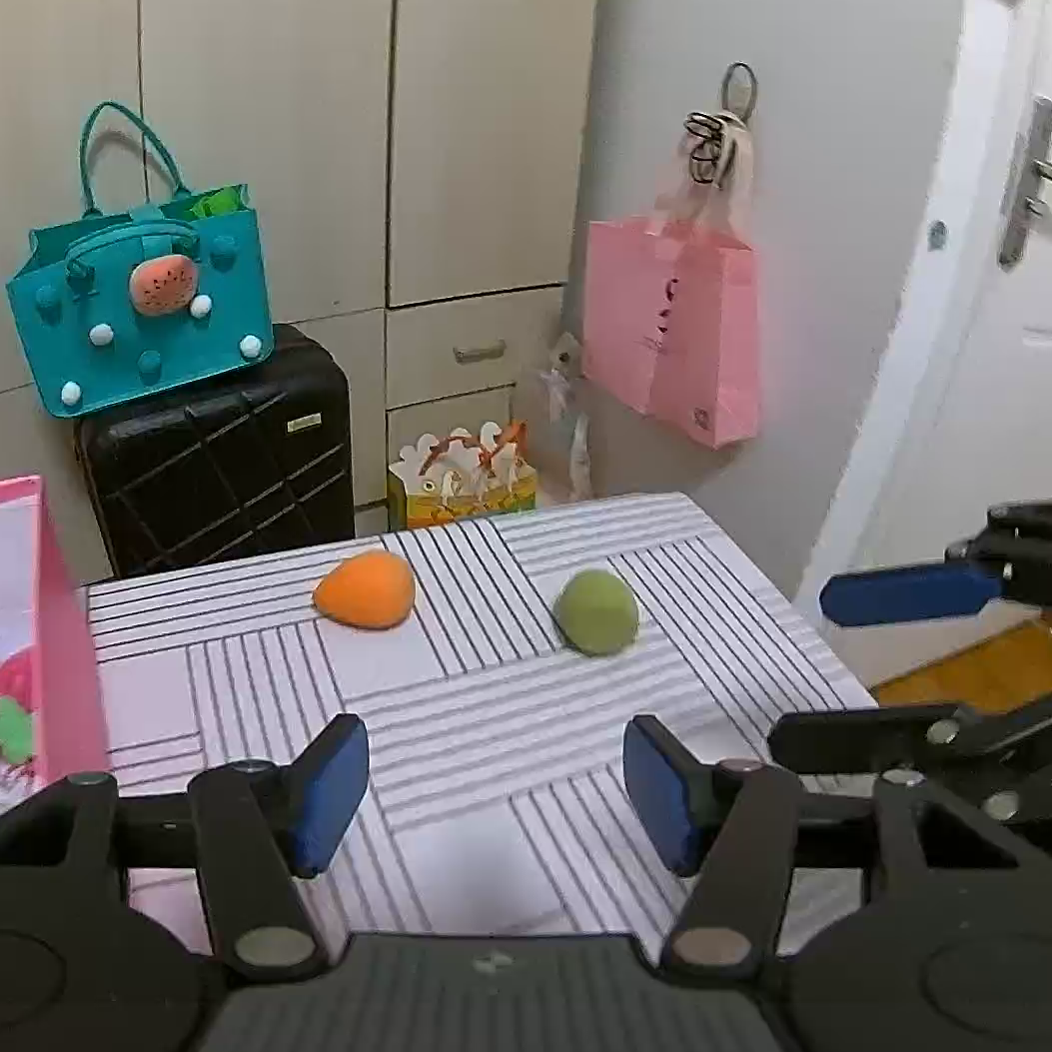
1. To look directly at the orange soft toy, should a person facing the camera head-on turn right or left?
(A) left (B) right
(B) right
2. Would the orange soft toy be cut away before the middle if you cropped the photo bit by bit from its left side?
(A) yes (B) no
(A) yes
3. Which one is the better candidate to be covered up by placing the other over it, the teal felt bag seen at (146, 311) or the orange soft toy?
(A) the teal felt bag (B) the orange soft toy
(B) the orange soft toy
